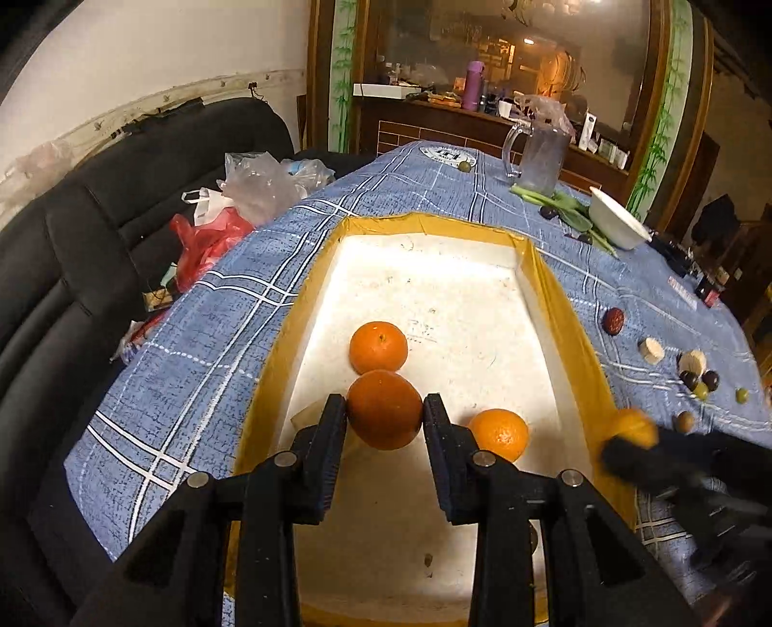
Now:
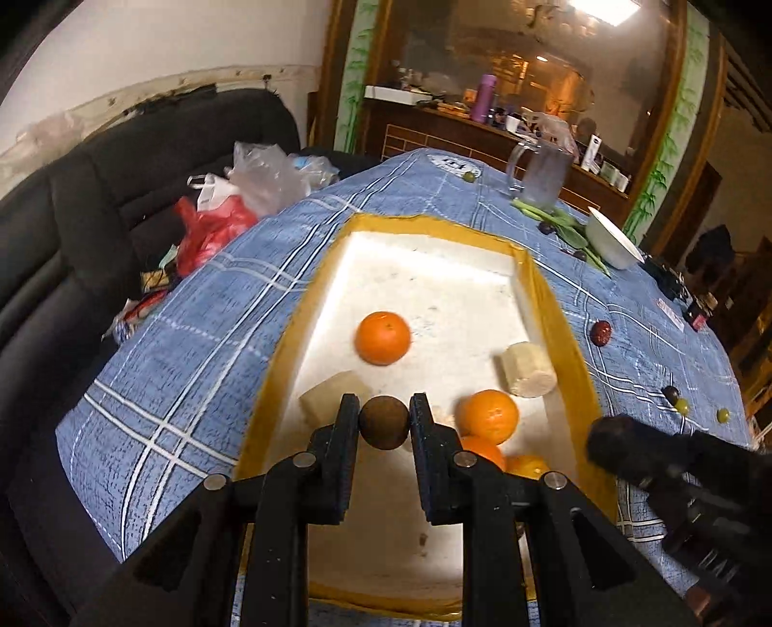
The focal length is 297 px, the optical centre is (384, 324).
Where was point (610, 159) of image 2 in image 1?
[607, 136]
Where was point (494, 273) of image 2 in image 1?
[496, 266]
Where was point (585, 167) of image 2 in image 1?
[582, 146]
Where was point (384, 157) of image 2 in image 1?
[378, 154]
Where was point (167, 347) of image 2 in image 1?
[160, 376]
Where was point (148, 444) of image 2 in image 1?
[147, 476]
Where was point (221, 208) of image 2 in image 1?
[217, 221]
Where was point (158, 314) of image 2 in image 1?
[152, 341]
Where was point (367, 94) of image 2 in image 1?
[355, 92]
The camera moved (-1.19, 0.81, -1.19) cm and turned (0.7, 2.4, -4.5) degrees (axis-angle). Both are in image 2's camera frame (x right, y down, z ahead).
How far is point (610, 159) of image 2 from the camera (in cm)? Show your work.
In image 1: (607, 136)
Lens distortion: too large to triangulate
Depth by eye ≈ 86.4 cm
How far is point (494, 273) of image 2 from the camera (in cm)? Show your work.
In image 1: (496, 266)
Lens distortion: small
With the camera's turn undone = (496, 266) rotated by (-0.7, -2.4, 4.5) degrees = (486, 279)
Disparity in x = 486 − 494 = -8 px, too small to triangulate
Depth by eye ≈ 29.0 cm
